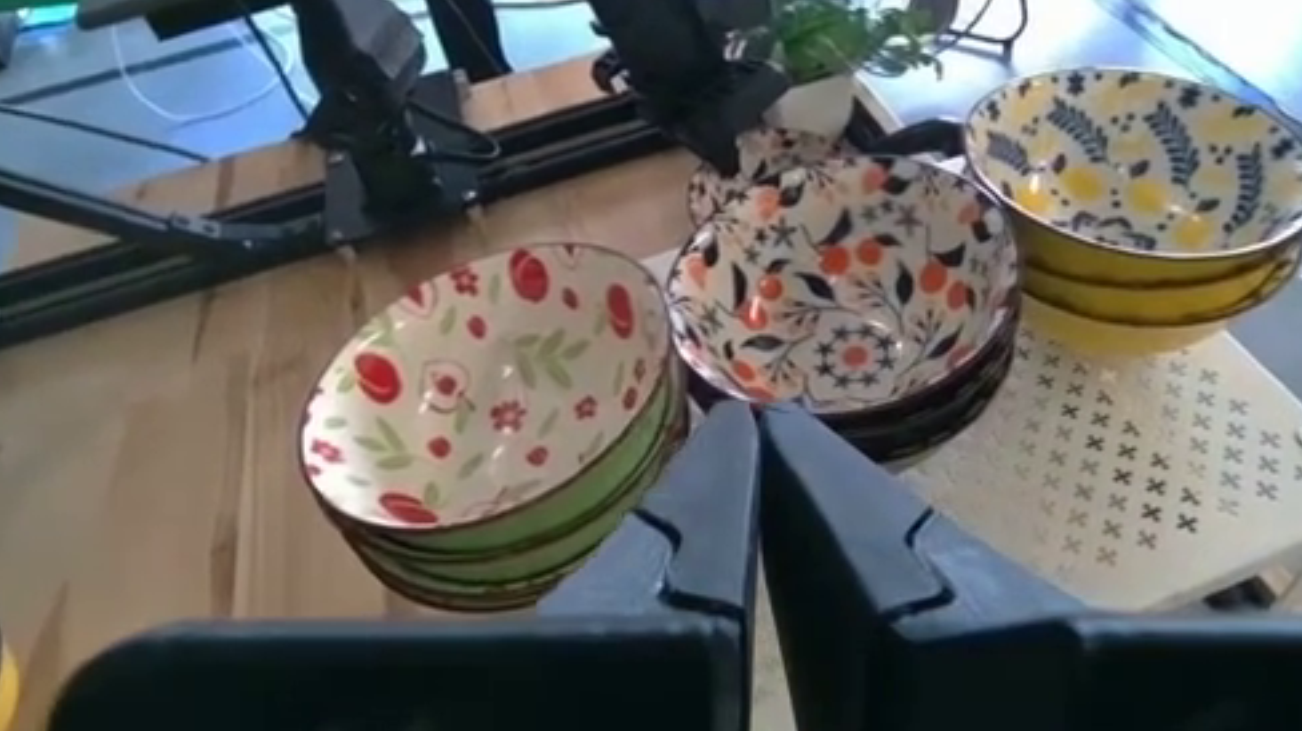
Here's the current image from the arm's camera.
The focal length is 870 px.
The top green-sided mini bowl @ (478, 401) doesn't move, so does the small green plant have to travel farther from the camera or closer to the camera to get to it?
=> closer
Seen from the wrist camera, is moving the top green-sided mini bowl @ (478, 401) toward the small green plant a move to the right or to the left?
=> right
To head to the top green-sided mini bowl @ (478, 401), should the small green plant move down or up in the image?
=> down
